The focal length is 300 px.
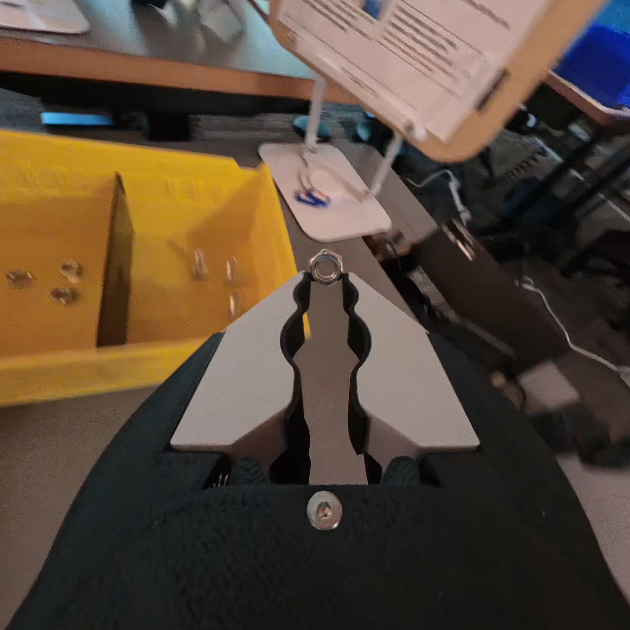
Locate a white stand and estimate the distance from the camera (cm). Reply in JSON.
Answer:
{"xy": [329, 195], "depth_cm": 47.3}

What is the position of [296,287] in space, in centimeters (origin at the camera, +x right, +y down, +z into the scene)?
(-0.6, -1.2, 12.0)

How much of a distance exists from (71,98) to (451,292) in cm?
57.9

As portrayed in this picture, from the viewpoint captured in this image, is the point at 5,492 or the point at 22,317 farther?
the point at 22,317

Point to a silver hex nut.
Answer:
(324, 267)

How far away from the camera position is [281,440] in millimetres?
74

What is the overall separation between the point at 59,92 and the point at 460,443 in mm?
548

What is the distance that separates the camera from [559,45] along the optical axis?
0.832 feet

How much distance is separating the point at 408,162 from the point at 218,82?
74.55 inches

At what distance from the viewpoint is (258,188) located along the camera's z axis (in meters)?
0.336

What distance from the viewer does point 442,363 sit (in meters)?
0.083

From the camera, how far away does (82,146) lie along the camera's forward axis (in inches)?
10.67

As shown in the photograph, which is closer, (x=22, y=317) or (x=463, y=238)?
(x=22, y=317)

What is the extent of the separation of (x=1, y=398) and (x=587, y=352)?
2.057m

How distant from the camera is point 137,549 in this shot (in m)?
0.049

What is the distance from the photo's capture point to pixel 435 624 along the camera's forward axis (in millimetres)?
40

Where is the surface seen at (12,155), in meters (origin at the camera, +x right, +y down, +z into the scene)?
(-0.256, -0.138, 0.263)

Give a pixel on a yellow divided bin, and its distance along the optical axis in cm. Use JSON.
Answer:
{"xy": [85, 366], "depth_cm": 19.7}

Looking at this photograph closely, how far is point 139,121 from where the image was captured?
0.463 meters

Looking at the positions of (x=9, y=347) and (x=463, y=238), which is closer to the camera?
(x=9, y=347)
